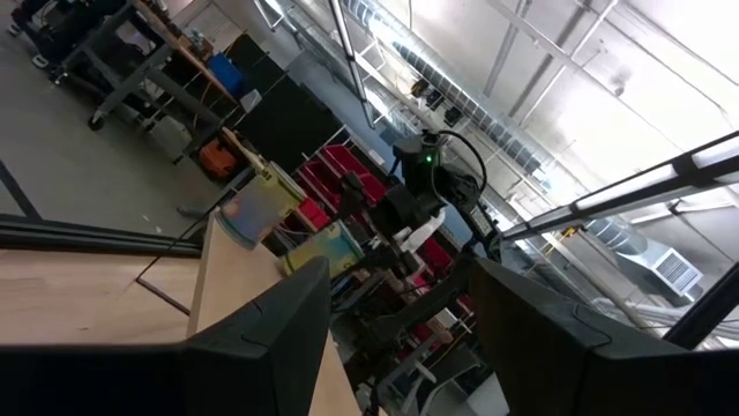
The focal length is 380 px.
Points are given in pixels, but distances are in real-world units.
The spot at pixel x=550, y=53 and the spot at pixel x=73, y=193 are 3.37 m apart.
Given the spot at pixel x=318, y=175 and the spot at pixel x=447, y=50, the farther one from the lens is the spot at pixel x=318, y=175.
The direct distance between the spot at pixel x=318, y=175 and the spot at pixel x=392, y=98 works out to 1.46 m.
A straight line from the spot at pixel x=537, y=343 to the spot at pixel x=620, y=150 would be 3.89 m long.
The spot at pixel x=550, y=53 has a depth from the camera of 2.83 m.
